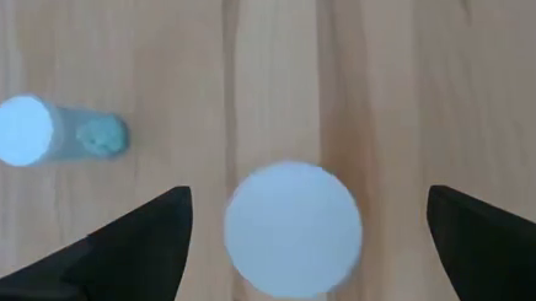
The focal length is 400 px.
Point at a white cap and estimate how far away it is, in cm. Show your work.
Pixel: (293, 229)
Edges: (225, 230), (360, 230)
Size in the image = 360 − 225 = 135 px
Actual size ≈ 4.5 cm
Depth = focal length × actual size ÷ size in the image = 400 × 4.5 ÷ 135 = 13.3 cm
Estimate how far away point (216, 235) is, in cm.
20.0
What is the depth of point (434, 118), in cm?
19.0
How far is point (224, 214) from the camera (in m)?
0.20
